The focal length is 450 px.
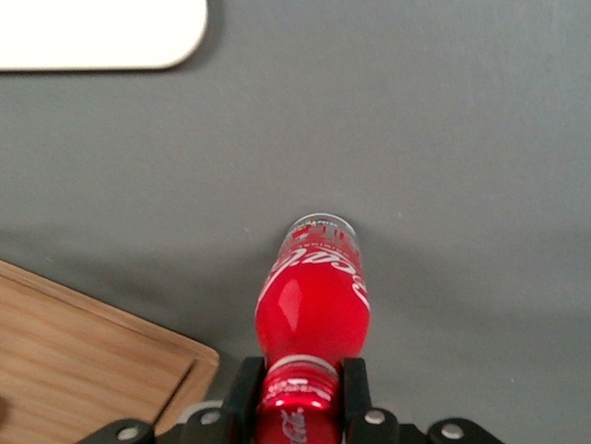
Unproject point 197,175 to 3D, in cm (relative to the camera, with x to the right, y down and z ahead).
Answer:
(-6.7, -3.2, 31.2)

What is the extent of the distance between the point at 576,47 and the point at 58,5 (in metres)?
0.329

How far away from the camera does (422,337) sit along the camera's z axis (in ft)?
1.068

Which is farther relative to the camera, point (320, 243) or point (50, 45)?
point (50, 45)

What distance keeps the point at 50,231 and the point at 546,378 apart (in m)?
0.386

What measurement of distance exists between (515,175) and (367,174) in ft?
0.330

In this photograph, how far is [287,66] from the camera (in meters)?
0.290

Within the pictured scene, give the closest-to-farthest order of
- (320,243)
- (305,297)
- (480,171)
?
1. (305,297)
2. (320,243)
3. (480,171)

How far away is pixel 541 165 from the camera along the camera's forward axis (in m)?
0.290

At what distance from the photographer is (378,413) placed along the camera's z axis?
0.106 m

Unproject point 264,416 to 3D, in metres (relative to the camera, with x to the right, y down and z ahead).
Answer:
(-0.009, 0.059, 0.134)

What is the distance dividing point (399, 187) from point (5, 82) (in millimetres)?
273

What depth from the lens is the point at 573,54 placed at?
0.273m

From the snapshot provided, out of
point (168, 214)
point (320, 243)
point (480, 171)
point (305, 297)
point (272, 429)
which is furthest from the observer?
point (168, 214)

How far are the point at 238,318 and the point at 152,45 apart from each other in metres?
0.196

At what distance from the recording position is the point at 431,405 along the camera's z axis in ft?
1.109

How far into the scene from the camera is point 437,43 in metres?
0.279

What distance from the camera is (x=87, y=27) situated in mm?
293

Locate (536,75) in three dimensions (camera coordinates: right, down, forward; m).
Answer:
(0.155, -0.095, 0.278)

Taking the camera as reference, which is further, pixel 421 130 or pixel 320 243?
pixel 421 130

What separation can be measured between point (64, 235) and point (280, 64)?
0.197 m

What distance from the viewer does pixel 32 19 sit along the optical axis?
29.5 cm
